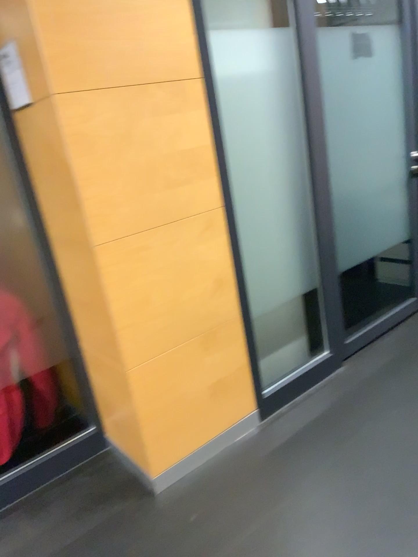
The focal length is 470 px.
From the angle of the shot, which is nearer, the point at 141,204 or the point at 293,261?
the point at 141,204

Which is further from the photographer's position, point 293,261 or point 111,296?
point 293,261

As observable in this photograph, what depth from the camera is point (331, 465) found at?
6.28 ft

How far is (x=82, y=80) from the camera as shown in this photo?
1509 millimetres

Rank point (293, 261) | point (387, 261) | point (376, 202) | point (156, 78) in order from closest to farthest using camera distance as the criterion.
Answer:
point (156, 78) < point (293, 261) < point (376, 202) < point (387, 261)

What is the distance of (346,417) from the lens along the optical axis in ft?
7.19

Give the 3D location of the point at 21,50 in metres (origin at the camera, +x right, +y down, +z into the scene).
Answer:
(-0.60, -0.72, 1.51)

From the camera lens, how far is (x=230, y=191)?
2094 mm

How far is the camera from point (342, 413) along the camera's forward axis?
7.32 feet

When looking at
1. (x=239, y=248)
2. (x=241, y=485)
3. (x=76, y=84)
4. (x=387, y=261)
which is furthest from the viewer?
(x=387, y=261)

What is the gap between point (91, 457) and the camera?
224 centimetres

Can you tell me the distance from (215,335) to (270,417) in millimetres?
588

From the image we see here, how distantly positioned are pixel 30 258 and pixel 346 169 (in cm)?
166

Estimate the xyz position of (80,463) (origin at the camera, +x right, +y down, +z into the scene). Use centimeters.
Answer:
(-60, 91, 221)

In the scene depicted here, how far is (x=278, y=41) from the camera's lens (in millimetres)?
2082

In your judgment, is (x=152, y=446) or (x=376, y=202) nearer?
(x=152, y=446)

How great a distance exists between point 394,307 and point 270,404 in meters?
1.39

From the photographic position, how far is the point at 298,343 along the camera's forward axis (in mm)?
2678

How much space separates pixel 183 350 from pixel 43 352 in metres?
0.67

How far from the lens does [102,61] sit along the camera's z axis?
154 cm

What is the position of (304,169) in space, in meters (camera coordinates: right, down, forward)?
(0.47, -0.50, 2.27)

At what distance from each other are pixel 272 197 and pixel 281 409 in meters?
1.06

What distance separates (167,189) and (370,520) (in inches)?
54.9
